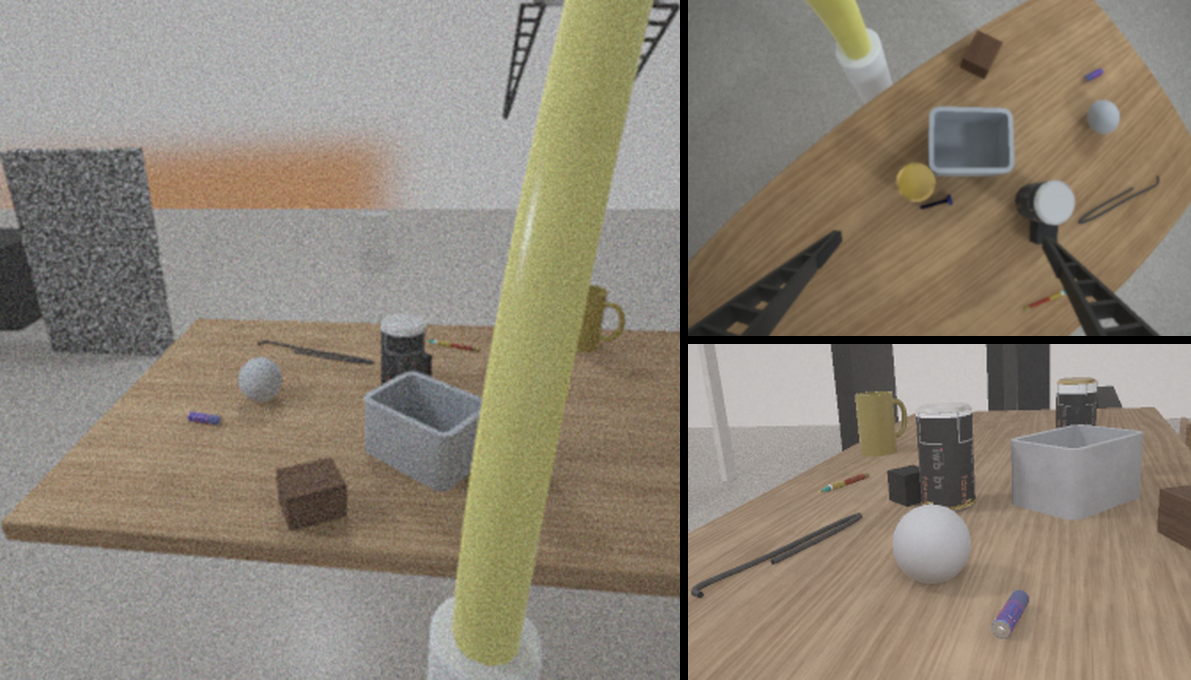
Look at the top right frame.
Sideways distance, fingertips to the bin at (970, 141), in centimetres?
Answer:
Relative to the jaws, the side-to-side position of the bin at (970, 141) is 2.5 centimetres right.
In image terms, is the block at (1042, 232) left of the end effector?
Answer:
nope
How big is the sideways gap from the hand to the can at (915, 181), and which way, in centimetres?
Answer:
I need to move sideways to line up with the can at (915, 181), and the move is 5.2 centimetres left.
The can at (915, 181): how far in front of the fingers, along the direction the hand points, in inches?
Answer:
The axial distance from the jaws to the can at (915, 181) is 10.1 inches.
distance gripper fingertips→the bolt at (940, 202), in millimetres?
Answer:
The gap from the gripper tips to the bolt at (940, 202) is around 383 millimetres.
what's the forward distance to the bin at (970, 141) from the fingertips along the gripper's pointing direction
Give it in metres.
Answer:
For the fingertips to be even with the bin at (970, 141), the arm must advance 0.415 metres.
